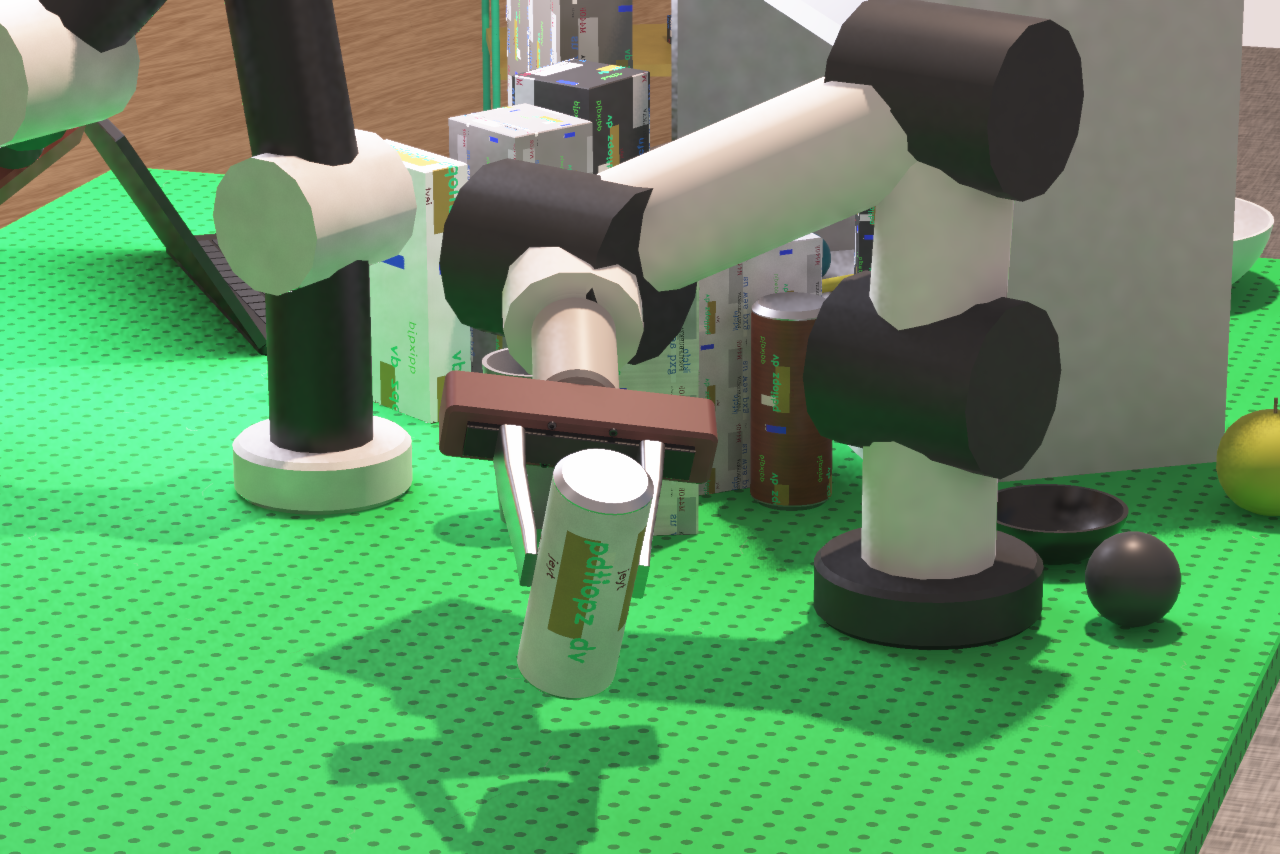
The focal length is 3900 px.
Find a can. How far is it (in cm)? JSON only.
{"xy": [781, 409], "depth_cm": 249.1}
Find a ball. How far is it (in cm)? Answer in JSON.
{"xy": [1133, 579], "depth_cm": 228.1}
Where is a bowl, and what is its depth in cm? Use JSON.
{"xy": [1060, 519], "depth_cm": 246.4}
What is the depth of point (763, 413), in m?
2.499
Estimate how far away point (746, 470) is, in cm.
255.3
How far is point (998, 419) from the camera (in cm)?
225.3
